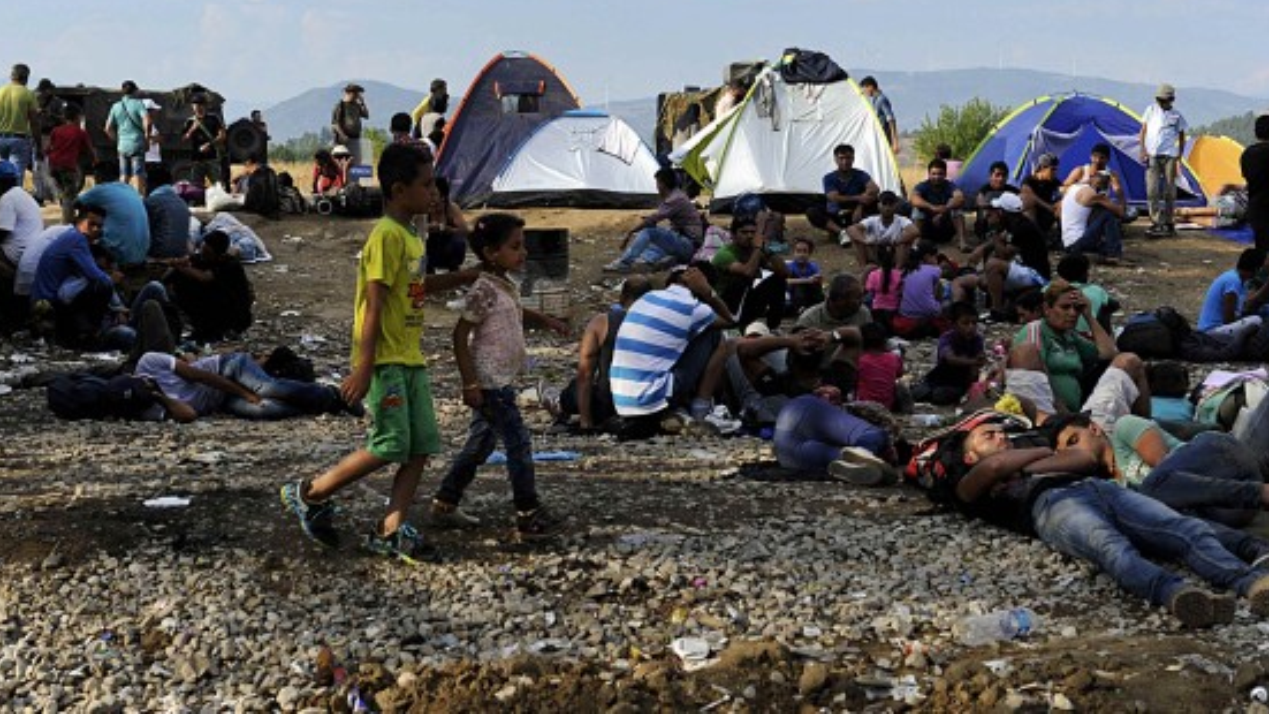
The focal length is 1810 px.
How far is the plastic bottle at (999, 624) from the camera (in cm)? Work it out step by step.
Opposite edges: (954, 635), (1035, 619)
Actual size ≈ 28.1 cm
Apparent size = sqrt((1035 - 954)^2 + (635 - 619)^2) = 83 px
Distance = focal length * actual size / apparent size = 1810 * 28.1 / 83 = 612.8 cm
